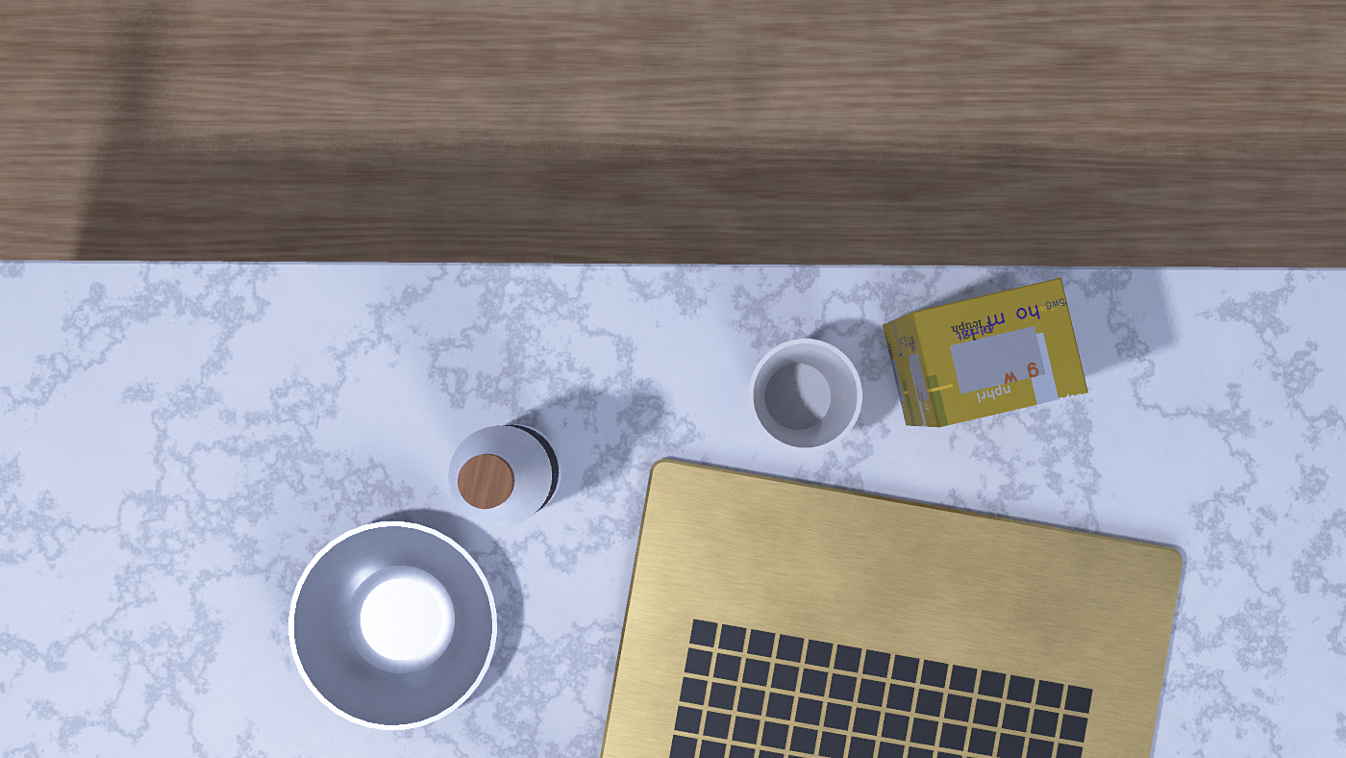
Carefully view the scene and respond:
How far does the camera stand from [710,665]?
1.369 metres

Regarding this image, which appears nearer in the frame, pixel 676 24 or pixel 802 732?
pixel 802 732

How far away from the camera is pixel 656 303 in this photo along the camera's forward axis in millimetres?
1385

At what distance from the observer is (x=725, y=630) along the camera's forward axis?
4.491ft

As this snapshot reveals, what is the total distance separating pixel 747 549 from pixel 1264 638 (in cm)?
34.4

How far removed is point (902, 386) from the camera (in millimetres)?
1351

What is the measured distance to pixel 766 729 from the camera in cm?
136.8

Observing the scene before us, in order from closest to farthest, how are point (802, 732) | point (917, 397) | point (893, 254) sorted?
1. point (917, 397)
2. point (802, 732)
3. point (893, 254)

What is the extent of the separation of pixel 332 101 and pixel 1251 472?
1170mm

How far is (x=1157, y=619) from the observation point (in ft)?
4.495

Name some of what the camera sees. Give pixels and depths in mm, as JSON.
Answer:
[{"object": "box", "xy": [985, 355], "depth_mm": 1208}, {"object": "bottle", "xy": [504, 474], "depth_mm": 1153}]

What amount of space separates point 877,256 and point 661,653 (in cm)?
92.9

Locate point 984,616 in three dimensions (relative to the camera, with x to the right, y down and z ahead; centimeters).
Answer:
(20.2, 15.4, 137.0)

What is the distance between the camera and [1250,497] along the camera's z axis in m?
1.383

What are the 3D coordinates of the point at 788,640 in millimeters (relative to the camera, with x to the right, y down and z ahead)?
(75, 169, 1369)

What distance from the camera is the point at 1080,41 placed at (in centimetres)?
222.2

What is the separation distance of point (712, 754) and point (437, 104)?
3.417 ft

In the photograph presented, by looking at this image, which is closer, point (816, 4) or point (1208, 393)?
point (1208, 393)
